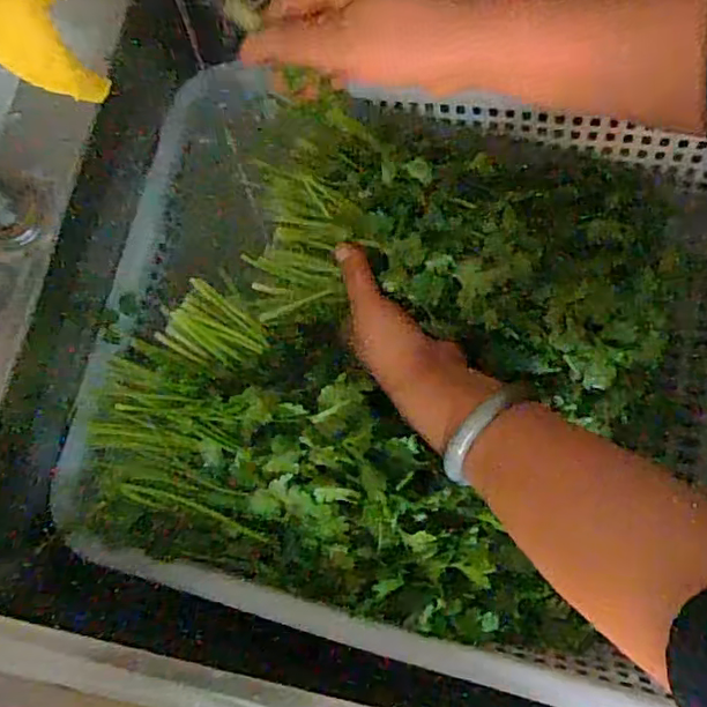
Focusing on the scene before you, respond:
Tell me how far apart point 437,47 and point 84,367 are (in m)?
0.30

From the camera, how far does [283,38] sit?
357mm

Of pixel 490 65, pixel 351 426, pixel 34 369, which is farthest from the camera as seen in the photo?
pixel 34 369

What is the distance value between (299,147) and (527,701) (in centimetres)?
38.0

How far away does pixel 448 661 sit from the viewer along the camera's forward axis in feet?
1.21

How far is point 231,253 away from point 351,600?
0.817 feet

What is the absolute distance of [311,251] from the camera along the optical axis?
1.520 ft

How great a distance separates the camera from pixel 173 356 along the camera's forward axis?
447 mm

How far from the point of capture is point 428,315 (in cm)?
43.1

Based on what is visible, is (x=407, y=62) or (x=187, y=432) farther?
(x=187, y=432)

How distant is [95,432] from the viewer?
0.44 m

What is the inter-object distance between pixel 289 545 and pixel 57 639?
0.14 m

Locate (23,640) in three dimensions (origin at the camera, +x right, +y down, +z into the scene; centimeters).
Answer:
(-17.1, 14.9, 33.7)

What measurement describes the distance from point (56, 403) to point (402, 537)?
0.809ft

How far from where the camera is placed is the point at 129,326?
0.46m

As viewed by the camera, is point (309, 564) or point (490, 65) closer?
point (490, 65)

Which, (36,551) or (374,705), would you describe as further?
(36,551)

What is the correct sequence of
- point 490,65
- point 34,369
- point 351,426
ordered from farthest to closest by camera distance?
point 34,369 > point 351,426 > point 490,65

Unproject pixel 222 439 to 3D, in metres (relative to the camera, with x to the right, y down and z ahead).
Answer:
(-0.085, 0.056, 0.423)

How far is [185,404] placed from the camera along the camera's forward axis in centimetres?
43.4

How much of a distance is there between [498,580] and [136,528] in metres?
0.23

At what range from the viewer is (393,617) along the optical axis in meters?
0.38

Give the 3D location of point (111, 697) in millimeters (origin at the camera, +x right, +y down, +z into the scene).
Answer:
(-123, 175, 330)
